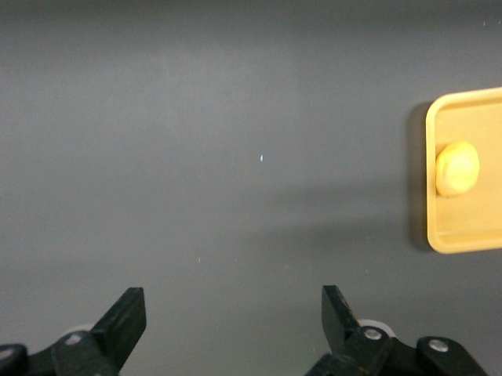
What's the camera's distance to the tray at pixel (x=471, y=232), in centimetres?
Roughly 53.7 centimetres from the viewpoint.

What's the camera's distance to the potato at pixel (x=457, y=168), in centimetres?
Roughly 46.7 centimetres from the viewpoint.

